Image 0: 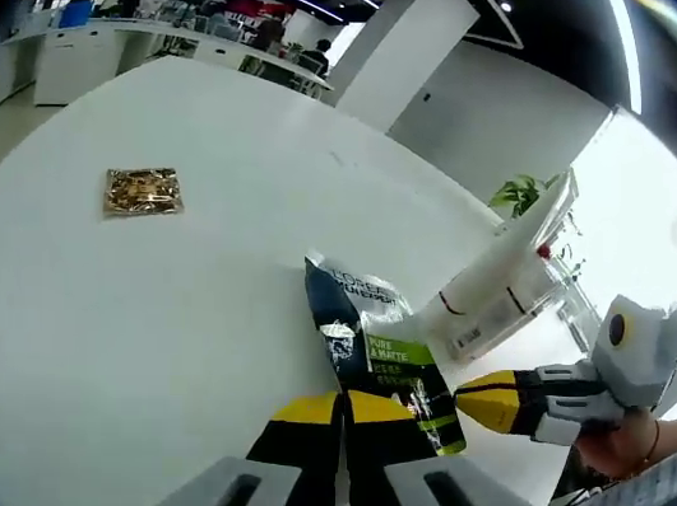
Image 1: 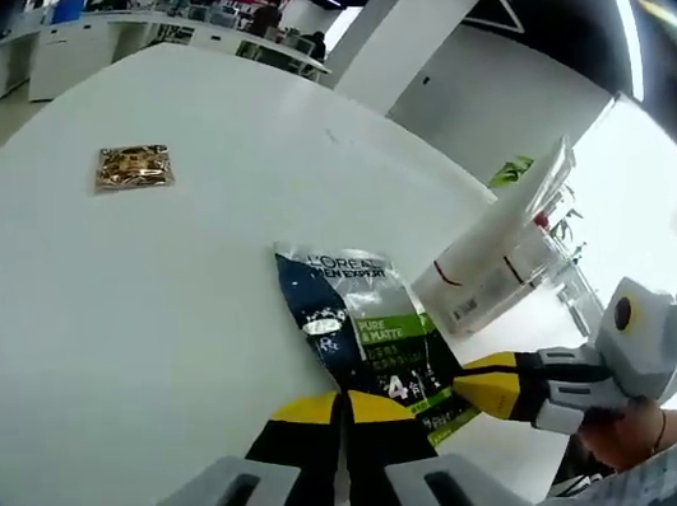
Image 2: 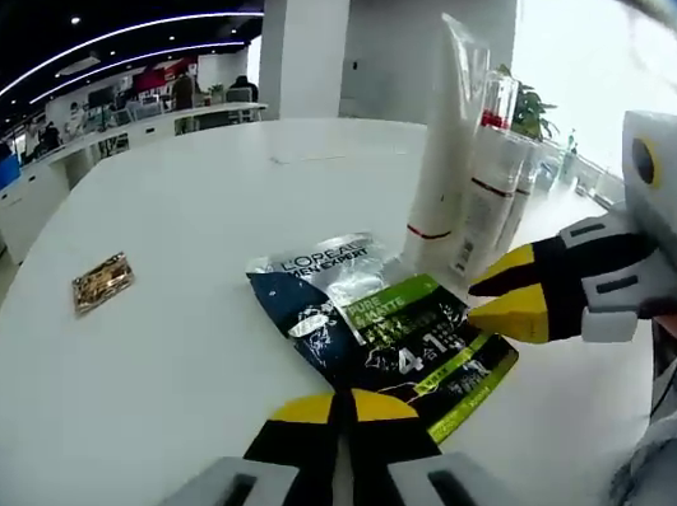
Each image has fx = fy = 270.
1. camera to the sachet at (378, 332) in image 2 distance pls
Close to 13.9 centimeters.
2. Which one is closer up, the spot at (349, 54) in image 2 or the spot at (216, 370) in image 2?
The spot at (216, 370) in image 2 is the nearer one.
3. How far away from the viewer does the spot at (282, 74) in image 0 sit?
Its depth is about 248.3 centimeters.
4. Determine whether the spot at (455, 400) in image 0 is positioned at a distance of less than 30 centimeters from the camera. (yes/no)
yes
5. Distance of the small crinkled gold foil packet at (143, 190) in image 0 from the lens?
16.4 centimeters, roughly.
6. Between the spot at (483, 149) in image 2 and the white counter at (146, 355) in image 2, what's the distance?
Just about 24.3 centimeters.
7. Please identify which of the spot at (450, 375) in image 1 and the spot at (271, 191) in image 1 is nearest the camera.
It's the spot at (450, 375) in image 1.
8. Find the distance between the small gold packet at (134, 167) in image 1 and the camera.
Looks like 15.6 centimeters.
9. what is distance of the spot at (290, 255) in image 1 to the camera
I'd say 17.4 centimeters.
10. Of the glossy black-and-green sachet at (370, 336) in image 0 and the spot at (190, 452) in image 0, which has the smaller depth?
The spot at (190, 452) in image 0, it seems.
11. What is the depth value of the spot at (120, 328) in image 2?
Roughly 13.1 centimeters.
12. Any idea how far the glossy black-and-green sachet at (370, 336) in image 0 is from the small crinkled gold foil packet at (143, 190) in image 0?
They're about 19.6 centimeters apart.
